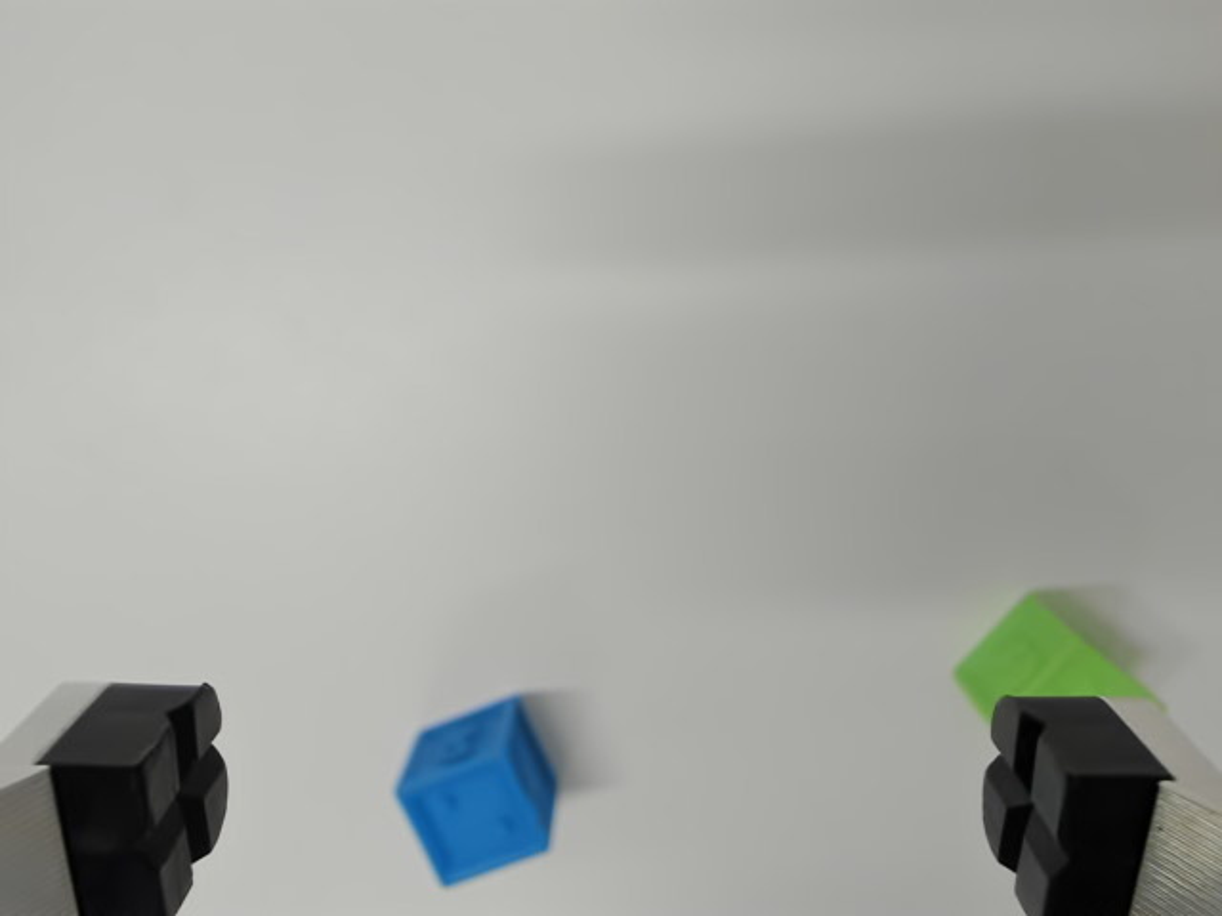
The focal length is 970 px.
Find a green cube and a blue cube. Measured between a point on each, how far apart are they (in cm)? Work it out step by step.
Green cube: pixel (1039, 659), depth ≈ 41.0 cm
Blue cube: pixel (478, 789), depth ≈ 43.3 cm
Gap in the image plane ≈ 24.8 cm
Depth gap = 43.3 - 41.0 = 2.3 cm
Total distance = √(gap in the image plane² + depth gap²) = √(24.8² + 2.3²) = 24.9 cm
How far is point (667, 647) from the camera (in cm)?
46.6
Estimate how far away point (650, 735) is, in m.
0.477
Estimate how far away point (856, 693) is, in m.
0.469
